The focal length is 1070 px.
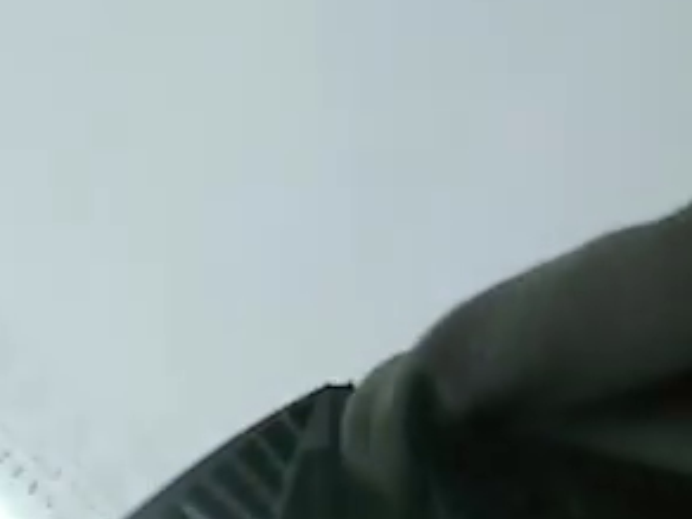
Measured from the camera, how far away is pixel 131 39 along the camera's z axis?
0.576 metres

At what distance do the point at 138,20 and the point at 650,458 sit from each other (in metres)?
0.502

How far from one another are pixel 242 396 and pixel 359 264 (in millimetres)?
105

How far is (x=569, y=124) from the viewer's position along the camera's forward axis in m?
0.554

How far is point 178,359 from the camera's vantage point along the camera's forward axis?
24.45 inches

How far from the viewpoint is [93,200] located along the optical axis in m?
0.603

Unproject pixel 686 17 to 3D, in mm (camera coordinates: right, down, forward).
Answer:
(173, -123, 532)

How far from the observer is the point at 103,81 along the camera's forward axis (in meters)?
0.584

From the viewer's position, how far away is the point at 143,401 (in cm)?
63.1

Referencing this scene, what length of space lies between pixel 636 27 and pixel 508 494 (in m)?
0.469

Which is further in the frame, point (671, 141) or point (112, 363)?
point (112, 363)

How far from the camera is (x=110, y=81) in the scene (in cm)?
58.4

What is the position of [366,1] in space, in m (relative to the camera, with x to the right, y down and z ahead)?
(0.010, -0.134, 0.553)

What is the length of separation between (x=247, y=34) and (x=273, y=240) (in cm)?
11.3

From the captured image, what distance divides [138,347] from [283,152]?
0.468 feet

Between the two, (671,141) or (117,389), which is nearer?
(671,141)

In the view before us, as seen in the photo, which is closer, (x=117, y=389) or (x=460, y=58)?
(x=460, y=58)

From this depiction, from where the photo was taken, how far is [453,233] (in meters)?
0.579

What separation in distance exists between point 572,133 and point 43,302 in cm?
31.1

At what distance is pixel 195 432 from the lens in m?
0.632

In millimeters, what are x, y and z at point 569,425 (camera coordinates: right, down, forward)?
(26, 19, 122)
